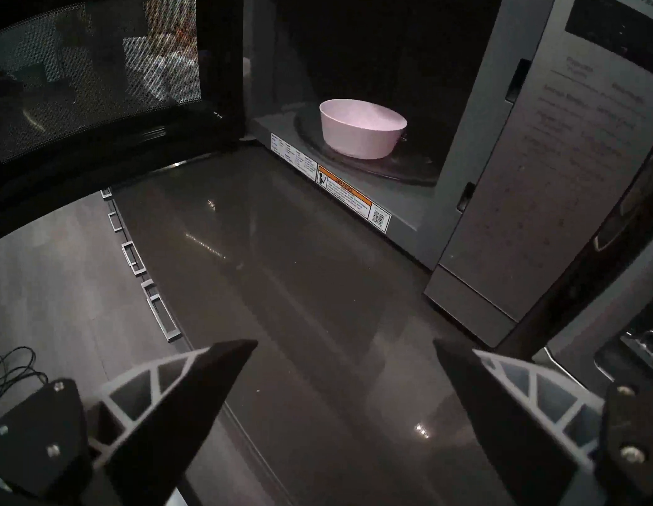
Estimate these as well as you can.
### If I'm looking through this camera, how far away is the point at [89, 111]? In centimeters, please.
Approx. 32.7 centimeters.

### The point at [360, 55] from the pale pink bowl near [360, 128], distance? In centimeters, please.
Approx. 31.1 centimeters.

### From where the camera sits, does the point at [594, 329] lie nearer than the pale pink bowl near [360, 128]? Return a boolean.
True

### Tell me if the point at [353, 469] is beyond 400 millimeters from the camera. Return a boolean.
False

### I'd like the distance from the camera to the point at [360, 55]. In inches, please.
Approx. 22.2 inches.

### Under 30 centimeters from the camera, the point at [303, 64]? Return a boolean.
False

